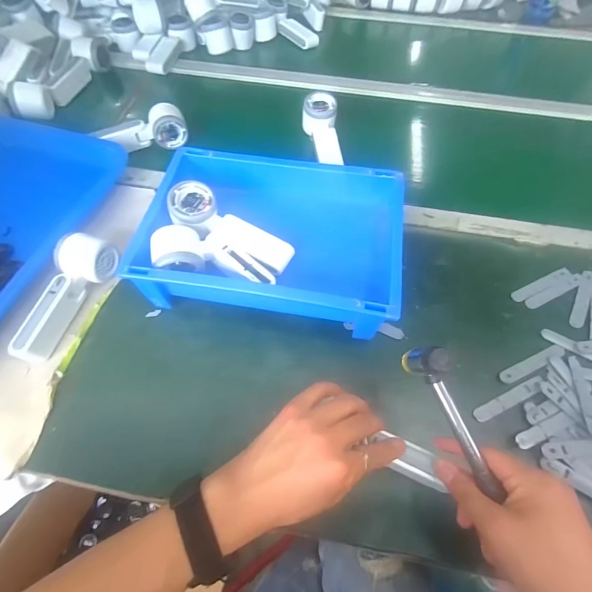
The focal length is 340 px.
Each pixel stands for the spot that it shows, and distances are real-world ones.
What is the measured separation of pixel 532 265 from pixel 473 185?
27.32 inches

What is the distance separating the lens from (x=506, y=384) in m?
0.388

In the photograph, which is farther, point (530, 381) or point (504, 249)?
point (504, 249)

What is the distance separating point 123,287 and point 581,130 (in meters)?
1.110

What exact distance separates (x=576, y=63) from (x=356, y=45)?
0.626 meters

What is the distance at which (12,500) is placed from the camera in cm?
59.1

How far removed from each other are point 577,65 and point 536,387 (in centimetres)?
109.3

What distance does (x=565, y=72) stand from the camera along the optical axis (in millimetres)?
981

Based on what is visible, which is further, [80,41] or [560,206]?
[560,206]

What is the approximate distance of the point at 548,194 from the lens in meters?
0.942

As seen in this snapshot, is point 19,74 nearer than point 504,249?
No

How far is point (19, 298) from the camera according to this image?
0.415m

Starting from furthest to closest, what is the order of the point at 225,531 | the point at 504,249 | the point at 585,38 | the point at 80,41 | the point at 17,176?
the point at 585,38 > the point at 80,41 > the point at 17,176 > the point at 504,249 > the point at 225,531

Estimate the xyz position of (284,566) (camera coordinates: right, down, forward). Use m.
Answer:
(-0.015, 0.363, 0.453)

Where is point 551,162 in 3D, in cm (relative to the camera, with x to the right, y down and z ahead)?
(69.3, -36.3, 91.6)

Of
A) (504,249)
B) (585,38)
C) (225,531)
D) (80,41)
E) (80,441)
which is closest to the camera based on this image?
(225,531)

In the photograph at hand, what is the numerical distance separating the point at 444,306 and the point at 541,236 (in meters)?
0.203

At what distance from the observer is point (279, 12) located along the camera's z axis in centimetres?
78.2

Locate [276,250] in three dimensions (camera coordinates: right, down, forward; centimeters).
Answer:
(-2.3, -5.5, 41.3)

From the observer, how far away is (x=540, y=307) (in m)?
0.439

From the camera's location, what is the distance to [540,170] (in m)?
0.936

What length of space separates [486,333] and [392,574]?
30.1cm

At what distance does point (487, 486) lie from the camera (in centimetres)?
26.9
